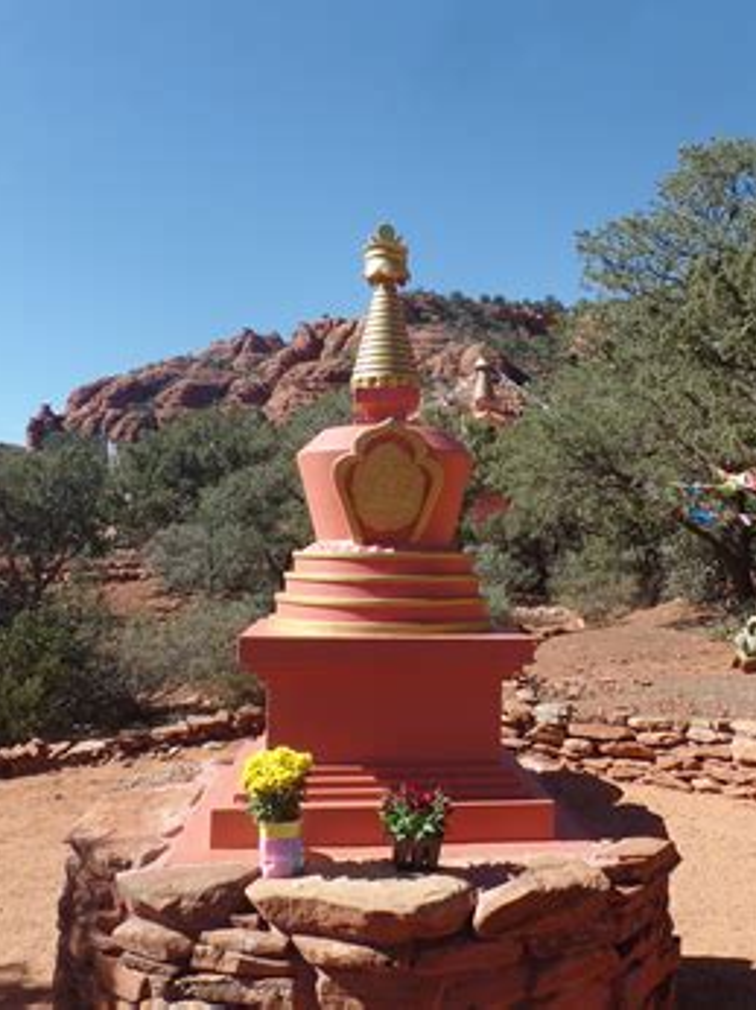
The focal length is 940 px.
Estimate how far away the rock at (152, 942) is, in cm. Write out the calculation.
Edge pixels: (115, 928), (191, 955)
Real span ~ 37.8 cm
Apparent span = sqrt((191 - 115)**2 + (955 - 928)**2) = 81 px
Distance = focal length * real span / apparent span = 940 * 37.8 / 81 = 438.7 cm
